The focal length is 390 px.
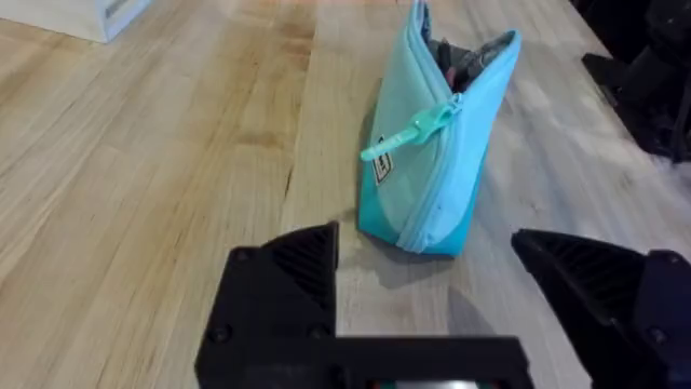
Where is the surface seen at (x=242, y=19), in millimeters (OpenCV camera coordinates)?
(-110, -196, 432)

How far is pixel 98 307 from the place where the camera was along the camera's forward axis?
21.2 centimetres

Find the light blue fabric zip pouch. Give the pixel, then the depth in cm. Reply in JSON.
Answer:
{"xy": [432, 162], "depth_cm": 23.1}

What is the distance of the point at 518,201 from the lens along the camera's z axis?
13.36 inches

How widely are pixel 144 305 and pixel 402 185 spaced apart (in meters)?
0.166

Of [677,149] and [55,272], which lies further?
[677,149]

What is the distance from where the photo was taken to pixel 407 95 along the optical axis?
10.42 inches

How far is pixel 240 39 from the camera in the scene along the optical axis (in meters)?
0.406

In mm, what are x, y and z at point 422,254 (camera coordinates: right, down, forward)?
(57, 40, 280)

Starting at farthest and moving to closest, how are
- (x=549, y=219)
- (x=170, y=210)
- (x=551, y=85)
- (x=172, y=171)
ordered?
1. (x=551, y=85)
2. (x=549, y=219)
3. (x=172, y=171)
4. (x=170, y=210)

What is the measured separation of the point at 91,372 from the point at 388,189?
7.54 inches

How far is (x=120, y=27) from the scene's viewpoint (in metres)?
0.369

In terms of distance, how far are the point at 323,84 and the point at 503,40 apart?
0.169 meters

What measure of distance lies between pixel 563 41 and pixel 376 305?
55.8 centimetres

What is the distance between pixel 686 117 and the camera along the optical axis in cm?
41.2

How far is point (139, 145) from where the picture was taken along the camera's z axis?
0.288 meters

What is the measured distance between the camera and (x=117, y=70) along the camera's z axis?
1.098 feet

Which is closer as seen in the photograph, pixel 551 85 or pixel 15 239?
pixel 15 239
